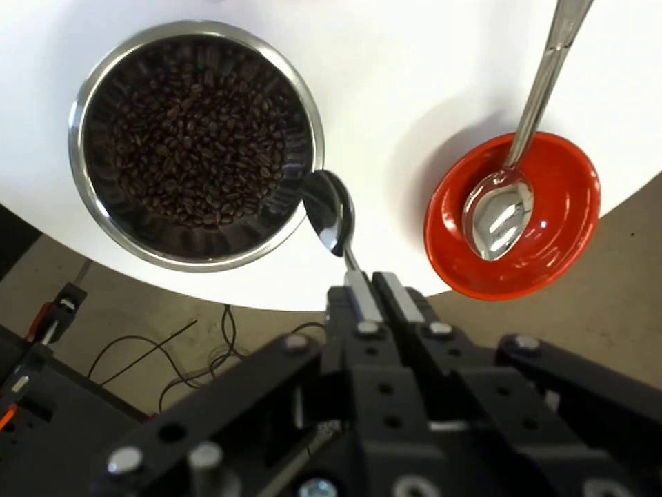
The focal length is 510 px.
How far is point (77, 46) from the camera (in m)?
0.435
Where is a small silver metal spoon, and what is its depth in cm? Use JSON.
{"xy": [496, 215], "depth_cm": 49.7}
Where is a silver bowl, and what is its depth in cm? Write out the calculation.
Position in the image: (196, 250)
Edges: (69, 146), (323, 146)
Apparent size = 323 - 69 = 254 px
Real size ≈ 20.4 cm
Distance from the camera = focal length · real size / apparent size = 510 · 20.4 / 254 = 41.0 cm
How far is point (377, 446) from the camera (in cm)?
8.2
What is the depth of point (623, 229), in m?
1.534
